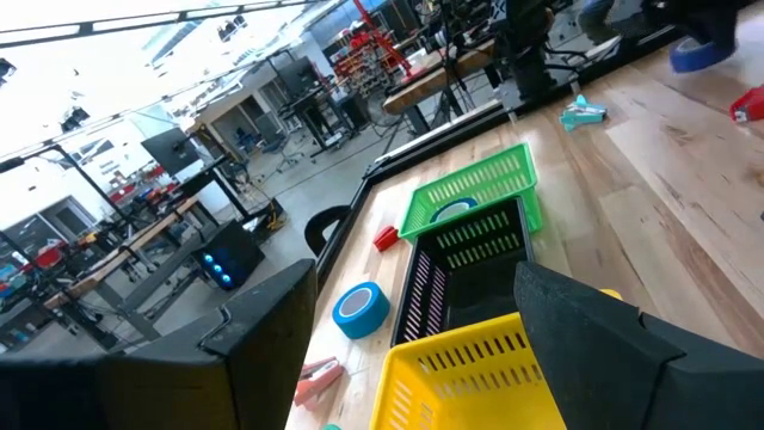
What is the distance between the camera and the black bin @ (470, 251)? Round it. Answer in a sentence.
The depth of the black bin is 40 centimetres.
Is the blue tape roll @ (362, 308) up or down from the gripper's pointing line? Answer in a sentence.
In the gripper frame, pointing straight at the blue tape roll @ (362, 308) requires the gripper to move down.
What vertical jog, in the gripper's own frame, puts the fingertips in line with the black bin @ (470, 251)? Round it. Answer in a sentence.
For the arm to point straight at the black bin @ (470, 251), its up/down shift in the tool frame is 11 centimetres down.
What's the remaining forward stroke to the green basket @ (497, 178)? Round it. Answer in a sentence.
Measured along the approach axis, the fingertips are short of the green basket @ (497, 178) by 36 centimetres.
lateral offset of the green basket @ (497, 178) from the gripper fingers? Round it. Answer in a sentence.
Taken left-right from the claw, the green basket @ (497, 178) is located 12 centimetres to the right.
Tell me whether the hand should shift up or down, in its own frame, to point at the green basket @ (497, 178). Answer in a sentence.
To aim directly at the green basket @ (497, 178), the end effector must shift, in its own frame, down.
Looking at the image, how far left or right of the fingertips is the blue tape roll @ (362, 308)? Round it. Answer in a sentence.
Relative to the jaws, the side-to-side position of the blue tape roll @ (362, 308) is 4 centimetres to the left.
